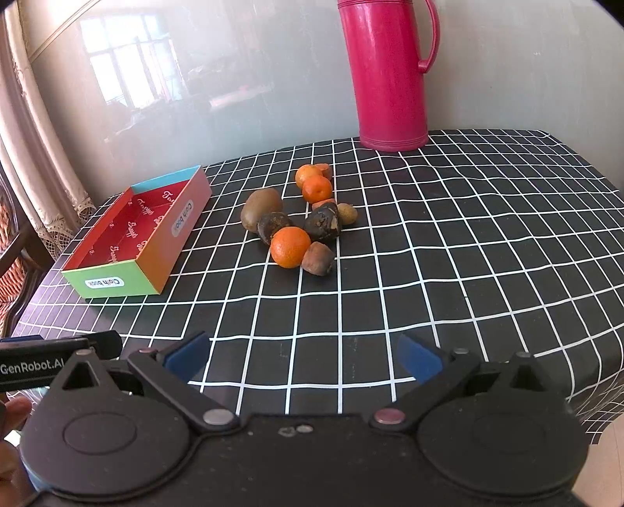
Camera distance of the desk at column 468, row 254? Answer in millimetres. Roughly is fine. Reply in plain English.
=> It's 266 millimetres away.
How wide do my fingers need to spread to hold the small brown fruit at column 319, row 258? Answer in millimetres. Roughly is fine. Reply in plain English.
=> Something like 29 millimetres.
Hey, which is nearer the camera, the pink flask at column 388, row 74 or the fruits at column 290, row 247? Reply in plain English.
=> the fruits
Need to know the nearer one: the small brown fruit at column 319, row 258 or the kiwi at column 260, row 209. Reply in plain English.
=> The small brown fruit sits closer.
